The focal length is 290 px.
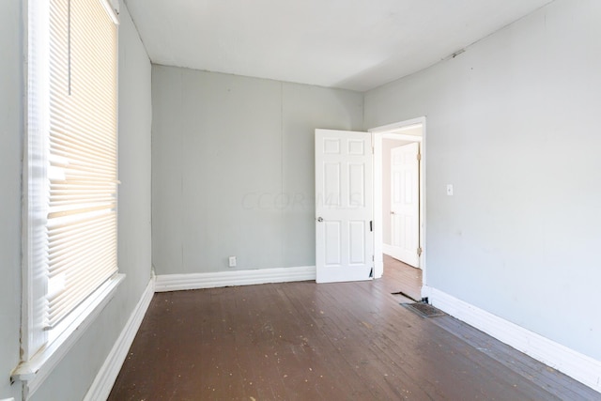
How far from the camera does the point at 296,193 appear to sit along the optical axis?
13.6ft

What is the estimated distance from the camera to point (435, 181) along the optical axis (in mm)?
3322

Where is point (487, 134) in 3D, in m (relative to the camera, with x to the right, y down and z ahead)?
(1.74, -0.61, 2.72)

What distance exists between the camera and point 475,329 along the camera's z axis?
109 inches

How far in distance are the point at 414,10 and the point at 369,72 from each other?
1.30m

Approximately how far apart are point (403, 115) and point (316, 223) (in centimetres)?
179

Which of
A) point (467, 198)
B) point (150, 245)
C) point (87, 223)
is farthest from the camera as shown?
point (150, 245)

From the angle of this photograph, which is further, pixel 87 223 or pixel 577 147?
pixel 577 147

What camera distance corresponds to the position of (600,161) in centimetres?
196

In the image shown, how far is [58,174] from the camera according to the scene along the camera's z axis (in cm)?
128

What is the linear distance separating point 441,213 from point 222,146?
2783mm

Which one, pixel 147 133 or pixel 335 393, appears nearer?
pixel 335 393

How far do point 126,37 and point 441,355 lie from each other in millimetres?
3599

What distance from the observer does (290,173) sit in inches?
163

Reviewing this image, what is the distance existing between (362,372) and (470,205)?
6.21 feet

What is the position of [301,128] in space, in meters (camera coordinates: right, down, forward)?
(0.02, -1.03, 4.17)

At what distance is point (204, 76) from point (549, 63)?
350cm

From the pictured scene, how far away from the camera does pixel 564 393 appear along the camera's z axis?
75.3 inches

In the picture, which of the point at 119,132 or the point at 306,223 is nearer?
the point at 119,132

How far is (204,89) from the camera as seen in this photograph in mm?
3730

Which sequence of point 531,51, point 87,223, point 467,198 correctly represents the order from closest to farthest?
point 87,223
point 531,51
point 467,198

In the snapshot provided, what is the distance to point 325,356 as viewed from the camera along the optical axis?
2283mm

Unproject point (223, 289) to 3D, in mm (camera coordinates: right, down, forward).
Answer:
(-978, 1140, 3746)
